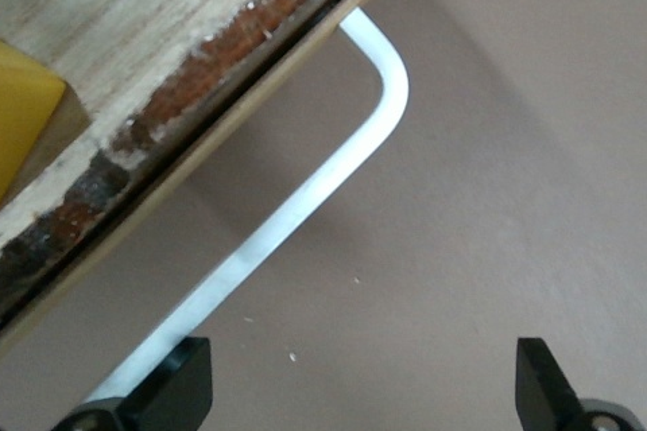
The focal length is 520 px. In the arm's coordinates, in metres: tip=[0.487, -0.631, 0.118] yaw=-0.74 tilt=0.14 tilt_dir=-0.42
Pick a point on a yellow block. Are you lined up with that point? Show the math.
Yellow block: pixel (8, 93)
Going straight down, the gripper lands at: (346, 269)
Gap right in the image ~ -0.099 m
Gap up in the image ~ 0.086 m
Image right, in the arm's axes = (cos(yaw), sin(yaw)) = (cos(-0.74), sin(-0.74)) = (0.738, -0.674)
Image up, in the arm's axes = (-sin(yaw), cos(yaw)) = (0.674, 0.738)
Move = gap right * image right + gap up * image up = -0.099 * (0.738, -0.674) + 0.086 * (0.674, 0.738) = (-0.015, 0.130) m
Goal = tip + move = (0.487, -0.631) + (-0.015, 0.130) = (0.472, -0.501) m
Distance to move = sqrt((-0.015)**2 + 0.130**2) = 0.131 m
Lined up (within 0.02 m)? 0.131 >= 0.02, so no
